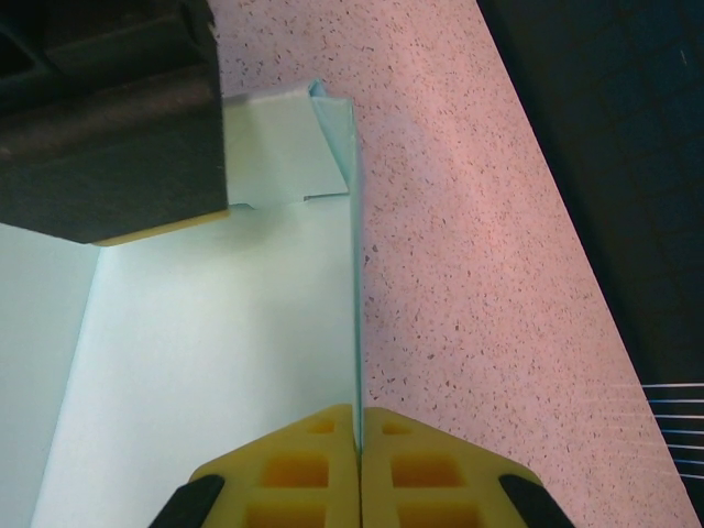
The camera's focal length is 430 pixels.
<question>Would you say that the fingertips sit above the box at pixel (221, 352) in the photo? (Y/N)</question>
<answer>N.</answer>
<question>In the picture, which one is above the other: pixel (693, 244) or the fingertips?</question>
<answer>Pixel (693, 244).</answer>
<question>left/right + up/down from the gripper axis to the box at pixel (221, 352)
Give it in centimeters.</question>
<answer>left 5.3 and down 3.0</answer>
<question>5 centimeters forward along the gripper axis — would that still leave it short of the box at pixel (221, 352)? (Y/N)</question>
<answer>Y.</answer>
